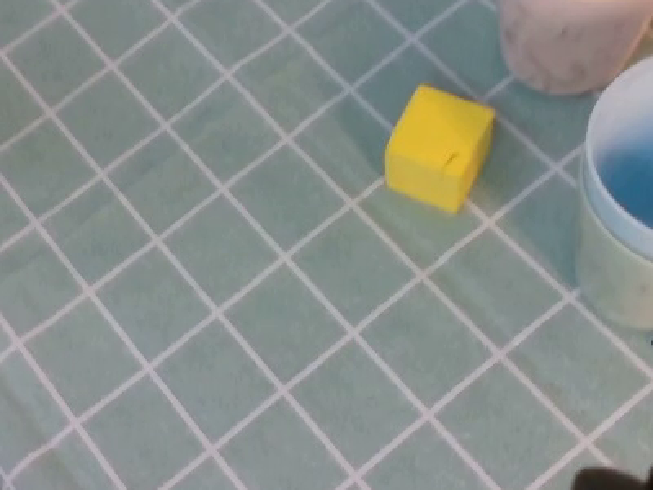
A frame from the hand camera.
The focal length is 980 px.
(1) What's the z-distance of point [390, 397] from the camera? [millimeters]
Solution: 444 millimeters
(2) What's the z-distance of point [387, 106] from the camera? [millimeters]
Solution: 500 millimeters
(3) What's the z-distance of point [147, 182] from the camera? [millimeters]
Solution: 495 millimeters
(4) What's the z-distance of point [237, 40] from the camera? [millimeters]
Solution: 523 millimeters
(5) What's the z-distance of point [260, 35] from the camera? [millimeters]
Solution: 523 millimeters
